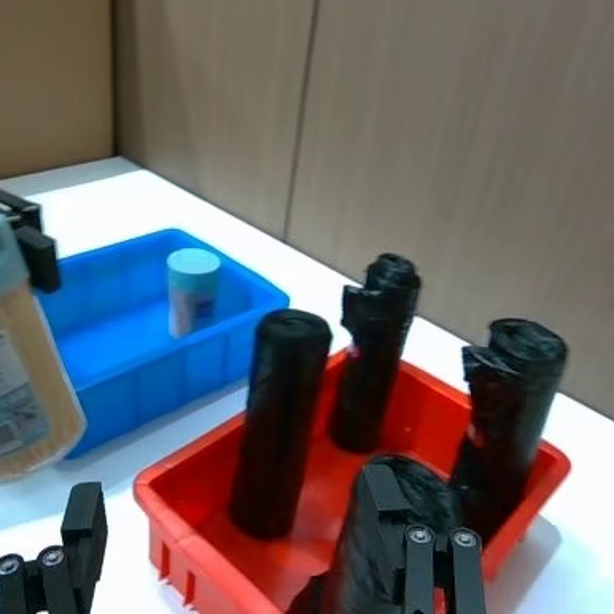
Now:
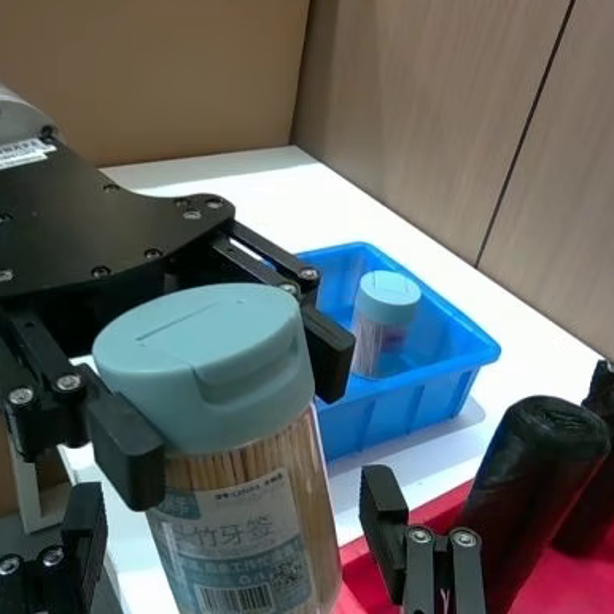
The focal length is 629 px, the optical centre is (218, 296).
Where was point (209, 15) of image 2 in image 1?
[15, 40]
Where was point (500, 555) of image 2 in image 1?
[279, 447]
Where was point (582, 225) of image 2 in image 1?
[355, 192]
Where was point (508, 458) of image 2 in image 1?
[264, 362]
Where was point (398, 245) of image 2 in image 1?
[210, 230]
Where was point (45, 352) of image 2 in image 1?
out of view
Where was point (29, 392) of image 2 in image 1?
out of view
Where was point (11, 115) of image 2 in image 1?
out of view
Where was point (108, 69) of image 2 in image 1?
out of view
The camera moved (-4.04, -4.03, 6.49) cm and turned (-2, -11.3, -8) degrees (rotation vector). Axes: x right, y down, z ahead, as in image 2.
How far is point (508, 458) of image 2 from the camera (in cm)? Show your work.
Same point in image 1: (264, 362)
Lens distortion: small
Without the rotation = (264, 362) rotated by (2, 11.3, 8) degrees = (383, 356)
Disparity in x = 383 − 508 = -125 px
Pixels from centre = 383 − 218 = 165 px
Depth = (focal length × move right − pixels from centre × move ahead) / disparity = (629 × (-4.04) − 165 × 6.49) / (-125) = (-2541.16 − 1070.85) / (-125) = -3612.01 / (-125) = 28.9 cm
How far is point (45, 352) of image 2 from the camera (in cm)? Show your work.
Same point in image 1: out of view, so can't triangulate
Depth ≈ 14.3 cm
